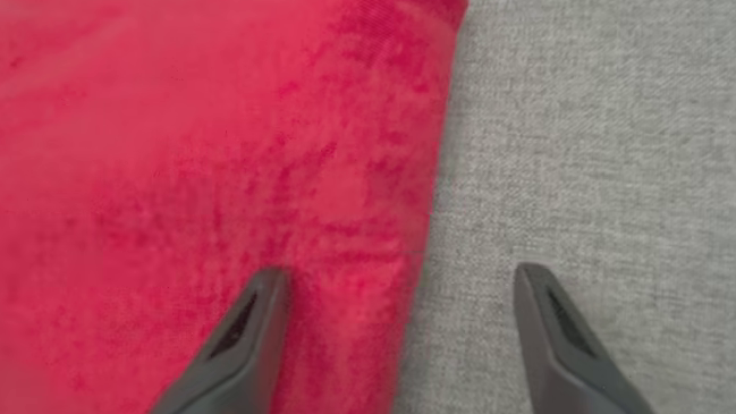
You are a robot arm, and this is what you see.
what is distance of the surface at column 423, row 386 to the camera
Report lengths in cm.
Close to 11.1 centimetres.
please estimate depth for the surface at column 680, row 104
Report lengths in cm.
11.0 centimetres or so.
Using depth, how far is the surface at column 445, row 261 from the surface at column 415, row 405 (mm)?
About 30 millimetres.
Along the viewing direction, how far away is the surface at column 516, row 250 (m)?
That's 0.112 metres.
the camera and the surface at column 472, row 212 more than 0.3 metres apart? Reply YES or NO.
NO
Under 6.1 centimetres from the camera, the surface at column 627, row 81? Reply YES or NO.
NO
